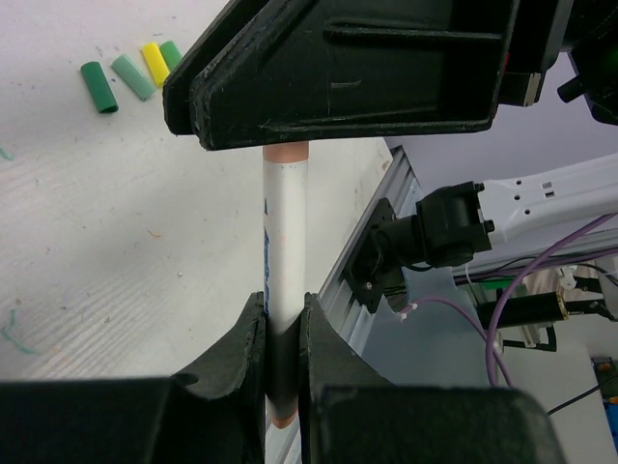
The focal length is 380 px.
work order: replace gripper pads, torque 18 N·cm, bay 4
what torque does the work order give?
the torque is 18 N·cm.
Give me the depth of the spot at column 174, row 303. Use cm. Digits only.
25.2
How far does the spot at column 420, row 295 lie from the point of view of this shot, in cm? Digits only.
60.2
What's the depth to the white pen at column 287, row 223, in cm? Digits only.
10.1
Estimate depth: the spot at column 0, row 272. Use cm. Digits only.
18.0
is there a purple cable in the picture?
yes, there is
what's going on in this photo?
a black gripper holds a white stick-shaped object between its fingers and another black gripper part, with a pale tabletop and a robot arm behind.
